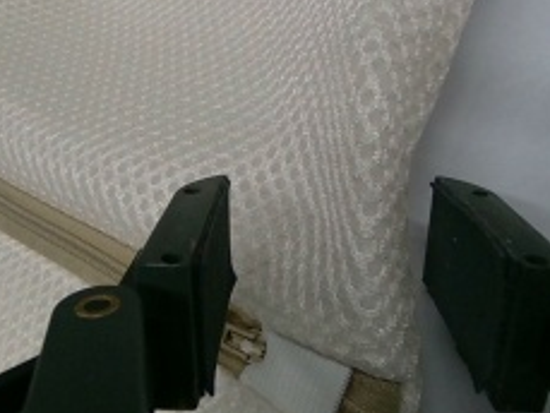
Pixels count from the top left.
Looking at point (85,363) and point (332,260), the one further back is point (332,260).
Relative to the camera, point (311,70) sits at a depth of 13.9 centimeters.
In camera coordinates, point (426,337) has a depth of 9.8 centimeters.
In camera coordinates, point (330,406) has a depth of 9.7 centimeters.
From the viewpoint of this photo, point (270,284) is 11.5 centimeters away.
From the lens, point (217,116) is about 15.3 centimeters away.
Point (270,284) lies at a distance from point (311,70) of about 6.0 centimeters.
